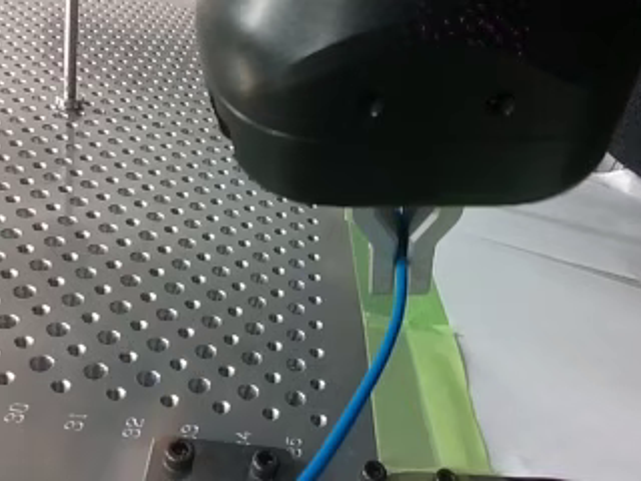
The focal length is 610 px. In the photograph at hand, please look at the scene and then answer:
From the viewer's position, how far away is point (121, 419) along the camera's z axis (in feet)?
0.743

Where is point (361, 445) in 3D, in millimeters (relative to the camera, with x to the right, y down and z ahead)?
(16, 82, 242)

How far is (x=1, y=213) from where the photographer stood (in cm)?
31.3

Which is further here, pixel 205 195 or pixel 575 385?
pixel 205 195

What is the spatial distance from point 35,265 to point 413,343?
0.605 ft

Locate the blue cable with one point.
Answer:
(375, 367)

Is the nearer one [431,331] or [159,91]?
[431,331]

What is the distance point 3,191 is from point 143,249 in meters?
0.083

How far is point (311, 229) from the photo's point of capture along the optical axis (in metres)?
0.374

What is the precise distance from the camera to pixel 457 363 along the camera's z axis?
301 mm

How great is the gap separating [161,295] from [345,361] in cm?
9.2

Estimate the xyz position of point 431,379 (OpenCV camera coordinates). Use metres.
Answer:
(0.053, 0.066, 0.285)

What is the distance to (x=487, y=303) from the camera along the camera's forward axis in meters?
0.358

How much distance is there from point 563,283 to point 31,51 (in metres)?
0.442

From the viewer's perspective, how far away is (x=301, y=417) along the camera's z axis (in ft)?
0.810

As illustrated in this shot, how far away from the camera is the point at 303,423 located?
0.245 m

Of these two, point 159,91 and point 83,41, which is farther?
point 83,41

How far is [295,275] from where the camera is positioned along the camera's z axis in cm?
33.0
